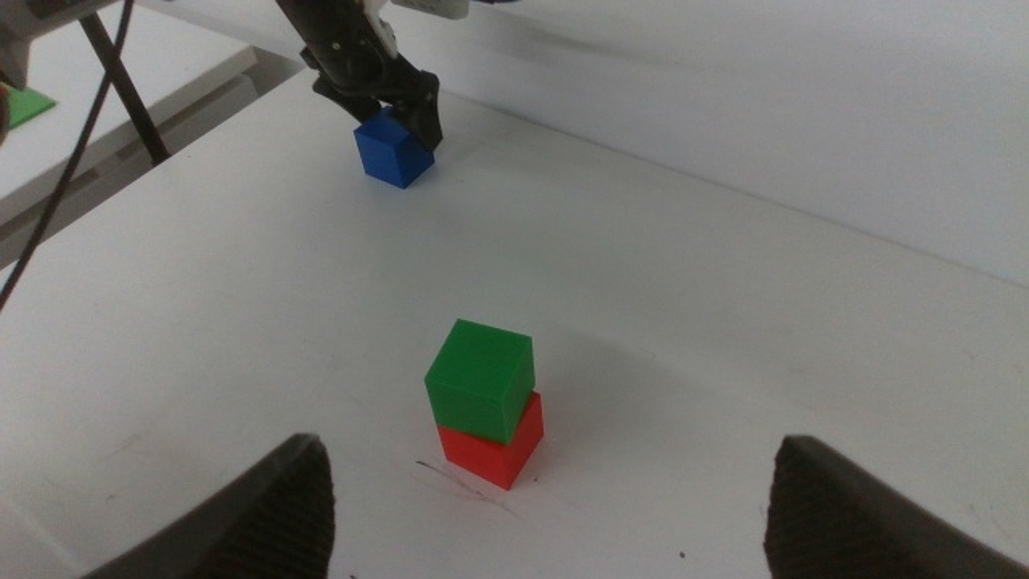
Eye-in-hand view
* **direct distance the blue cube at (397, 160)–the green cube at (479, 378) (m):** 0.33
